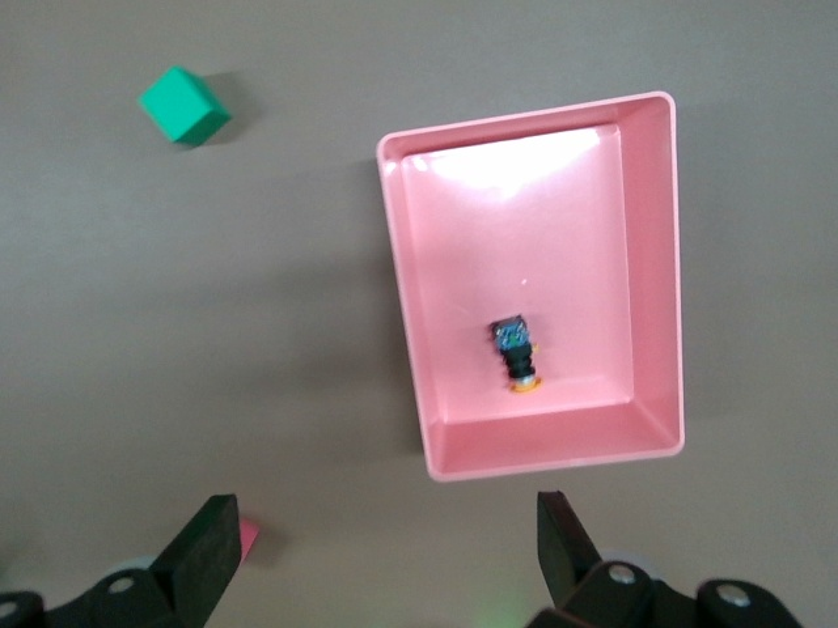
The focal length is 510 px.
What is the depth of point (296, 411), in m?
0.585
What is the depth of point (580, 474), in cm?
58.9
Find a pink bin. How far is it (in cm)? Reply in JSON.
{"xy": [540, 215], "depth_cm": 51.7}
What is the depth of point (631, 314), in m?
0.533
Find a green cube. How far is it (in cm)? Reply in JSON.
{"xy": [181, 105], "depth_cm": 45.6}
